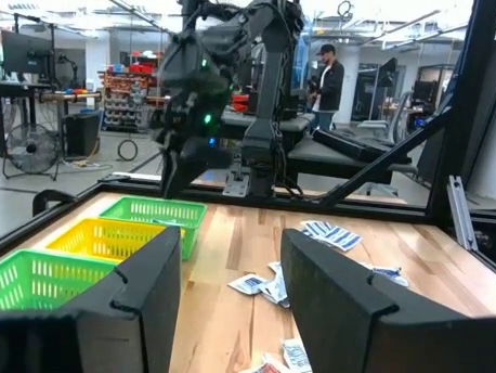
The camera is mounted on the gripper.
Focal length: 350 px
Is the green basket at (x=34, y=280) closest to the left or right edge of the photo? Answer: Left
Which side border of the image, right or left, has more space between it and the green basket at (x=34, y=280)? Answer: Right
